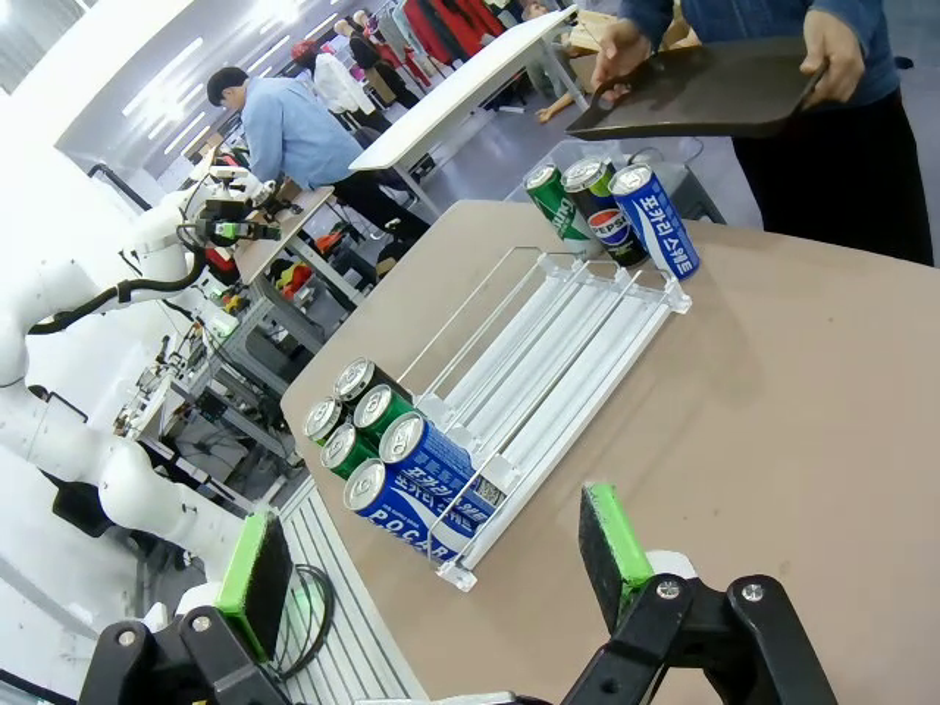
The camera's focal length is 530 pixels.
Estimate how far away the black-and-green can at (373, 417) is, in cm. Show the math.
Physical size ≈ 5.3 cm
Edges: (359, 431), (399, 394)
Size in pixels = √((399 − 359)² + (431 − 394)²) = 54 px
Depth = focal length × physical size / size in pixels = 530 × 5.3 / 54 = 52.0 cm
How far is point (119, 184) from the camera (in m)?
3.244
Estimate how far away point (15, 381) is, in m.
0.608
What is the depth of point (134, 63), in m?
3.203
